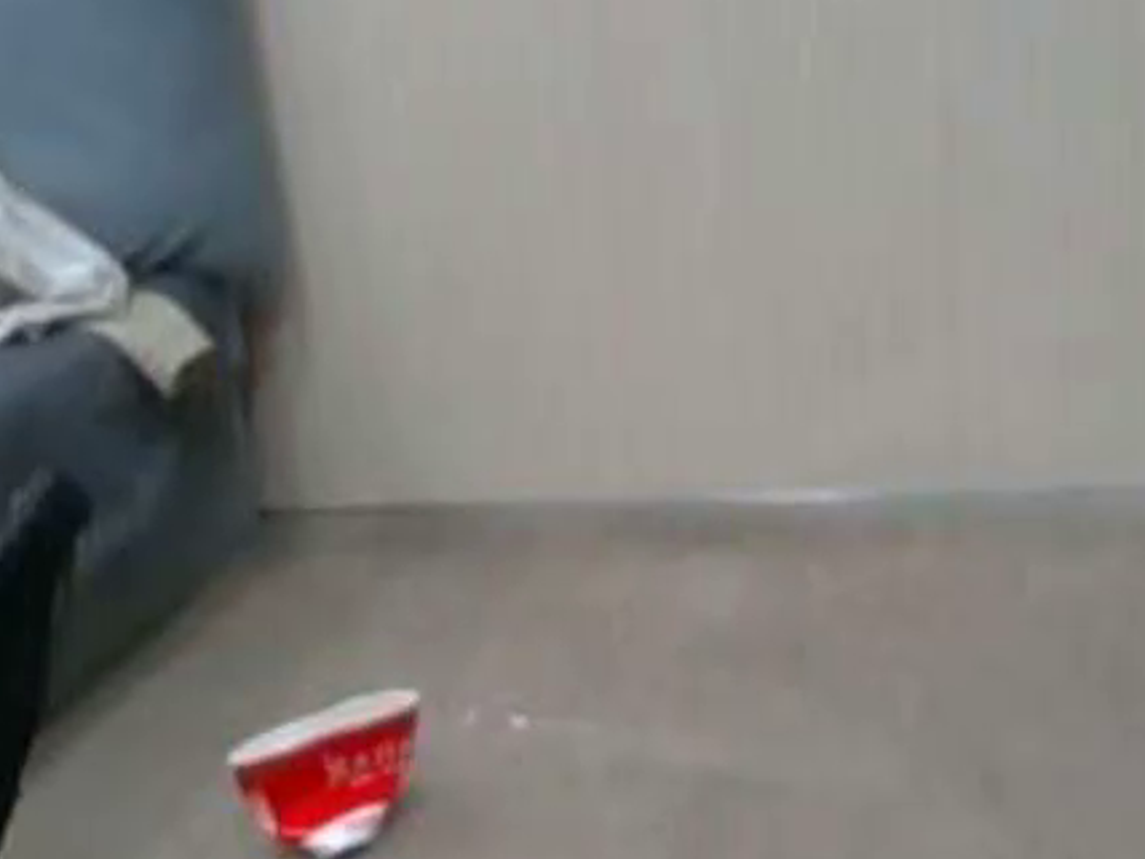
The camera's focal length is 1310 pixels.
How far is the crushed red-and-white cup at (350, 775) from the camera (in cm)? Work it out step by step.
True span ≈ 13.6 cm
Opposite edges: (254, 813), (413, 751)
Span in the image = √((413 − 254)² + (813 − 751)²) = 171 px
Distance from the camera = focal length × true span / span in the image = 1310 × 13.6 / 171 = 104.2 cm
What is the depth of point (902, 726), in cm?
109.9
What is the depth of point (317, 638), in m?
1.411
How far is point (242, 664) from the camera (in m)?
1.392
